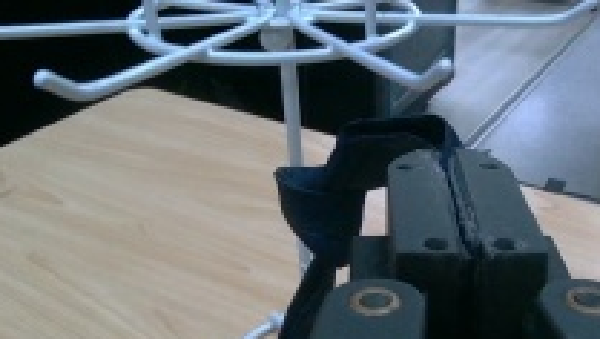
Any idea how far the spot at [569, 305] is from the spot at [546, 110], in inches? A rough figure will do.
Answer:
81 in
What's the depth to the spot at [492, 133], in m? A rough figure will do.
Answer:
The camera is 1.86 m from the spot at [492, 133].
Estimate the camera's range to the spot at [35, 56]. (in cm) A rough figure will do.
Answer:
The spot at [35, 56] sits about 132 cm away.
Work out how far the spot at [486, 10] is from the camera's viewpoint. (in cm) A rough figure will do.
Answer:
The camera is 292 cm from the spot at [486, 10].
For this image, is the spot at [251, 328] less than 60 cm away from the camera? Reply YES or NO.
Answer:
YES.
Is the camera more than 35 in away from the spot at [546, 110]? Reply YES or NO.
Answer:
YES.
